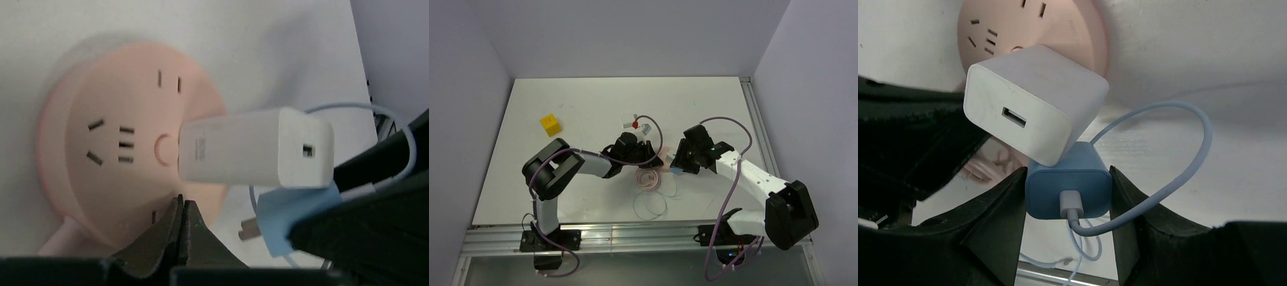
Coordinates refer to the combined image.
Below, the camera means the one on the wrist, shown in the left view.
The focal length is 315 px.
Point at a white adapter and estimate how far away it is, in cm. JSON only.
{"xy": [253, 149], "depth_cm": 12.7}
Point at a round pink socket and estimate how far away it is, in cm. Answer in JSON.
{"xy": [114, 166], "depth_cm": 13.0}
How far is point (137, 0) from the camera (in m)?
0.171
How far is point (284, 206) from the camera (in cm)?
15.6
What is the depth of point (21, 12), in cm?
13.0
